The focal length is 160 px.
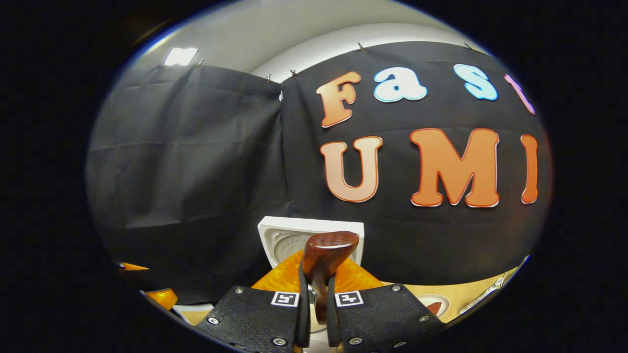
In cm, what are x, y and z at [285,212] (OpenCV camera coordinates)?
(-18.5, 22.6, 94.8)

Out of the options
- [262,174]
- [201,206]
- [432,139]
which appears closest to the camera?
[432,139]

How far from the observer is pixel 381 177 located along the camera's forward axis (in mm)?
548

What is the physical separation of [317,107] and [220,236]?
1014mm

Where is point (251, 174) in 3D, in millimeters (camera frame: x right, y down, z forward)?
(-385, -35, 890)

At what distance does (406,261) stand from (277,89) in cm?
150.2

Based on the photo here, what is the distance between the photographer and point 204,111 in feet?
2.09

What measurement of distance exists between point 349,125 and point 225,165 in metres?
0.69

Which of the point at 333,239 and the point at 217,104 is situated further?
the point at 217,104

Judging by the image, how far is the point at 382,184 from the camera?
54.6 cm

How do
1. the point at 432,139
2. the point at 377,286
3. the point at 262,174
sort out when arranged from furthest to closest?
the point at 262,174 → the point at 432,139 → the point at 377,286

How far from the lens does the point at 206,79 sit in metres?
0.61

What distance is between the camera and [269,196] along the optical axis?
0.92 meters

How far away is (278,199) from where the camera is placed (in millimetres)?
945

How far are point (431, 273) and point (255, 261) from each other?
1.05m

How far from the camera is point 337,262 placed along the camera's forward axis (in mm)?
84

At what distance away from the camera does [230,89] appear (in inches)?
30.21

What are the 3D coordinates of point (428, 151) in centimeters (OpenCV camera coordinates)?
(38.2, -11.1, 42.8)

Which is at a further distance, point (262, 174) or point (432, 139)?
point (262, 174)

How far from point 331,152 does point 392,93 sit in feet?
1.31

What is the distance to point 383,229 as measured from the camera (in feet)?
1.81

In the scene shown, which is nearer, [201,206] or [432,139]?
[432,139]

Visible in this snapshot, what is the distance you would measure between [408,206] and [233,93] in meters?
1.20
